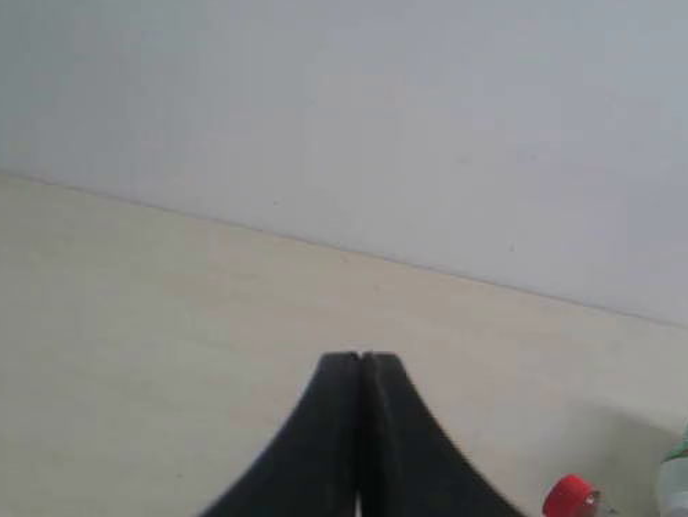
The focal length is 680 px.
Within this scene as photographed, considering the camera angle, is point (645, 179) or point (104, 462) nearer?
point (104, 462)

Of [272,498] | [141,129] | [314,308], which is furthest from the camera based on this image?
[141,129]

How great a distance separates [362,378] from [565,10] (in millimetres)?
581

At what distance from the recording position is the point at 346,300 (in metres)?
0.620

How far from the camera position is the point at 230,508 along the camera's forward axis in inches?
2.85

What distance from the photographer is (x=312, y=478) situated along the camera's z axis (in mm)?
78

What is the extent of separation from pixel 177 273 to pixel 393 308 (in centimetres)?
19.4

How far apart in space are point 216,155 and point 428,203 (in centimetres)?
21.8

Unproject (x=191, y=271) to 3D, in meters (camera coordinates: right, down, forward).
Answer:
(-0.133, 0.011, 0.599)

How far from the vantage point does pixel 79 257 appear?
0.576 m

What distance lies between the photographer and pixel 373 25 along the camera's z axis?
1.983 ft

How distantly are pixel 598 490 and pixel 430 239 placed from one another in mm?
307

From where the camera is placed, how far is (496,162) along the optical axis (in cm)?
66.6

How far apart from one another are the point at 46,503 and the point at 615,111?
22.15 inches

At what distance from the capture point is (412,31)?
0.606 meters

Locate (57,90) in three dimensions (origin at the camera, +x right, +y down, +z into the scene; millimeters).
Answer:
(-267, -157, 638)

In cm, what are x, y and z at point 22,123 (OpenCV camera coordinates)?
(-30.5, -12.9, 65.4)

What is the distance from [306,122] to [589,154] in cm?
27.9

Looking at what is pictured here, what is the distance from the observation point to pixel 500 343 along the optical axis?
618 millimetres

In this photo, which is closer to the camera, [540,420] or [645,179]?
[540,420]

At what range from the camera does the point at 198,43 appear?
0.615 m

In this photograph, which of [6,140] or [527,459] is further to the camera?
[6,140]

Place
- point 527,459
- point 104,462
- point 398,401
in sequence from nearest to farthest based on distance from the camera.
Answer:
point 398,401, point 104,462, point 527,459
